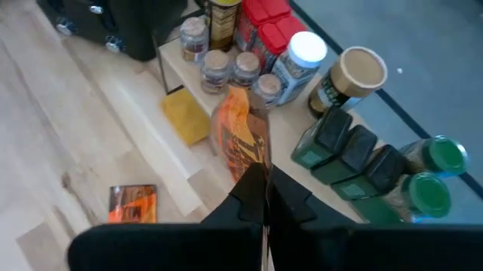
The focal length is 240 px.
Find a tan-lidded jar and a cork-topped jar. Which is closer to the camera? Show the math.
Tan-lidded jar: pixel (356, 76), depth ≈ 27.5 cm
Cork-topped jar: pixel (215, 65), depth ≈ 31.2 cm
Comparison: 27.5 < 31.2
Closer: tan-lidded jar
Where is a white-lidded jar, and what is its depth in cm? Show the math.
Location: (297, 63)
Opposite edges: (281, 88), (316, 35)
Apparent span = √((316 - 281)² + (88 - 35)²) = 64 px
True span ≈ 7.7 cm
Distance from the camera = focal length · true span / apparent span = 240 · 7.7 / 64 = 28.9 cm
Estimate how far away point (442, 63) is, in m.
1.789
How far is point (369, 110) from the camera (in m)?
1.543
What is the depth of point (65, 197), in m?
0.416
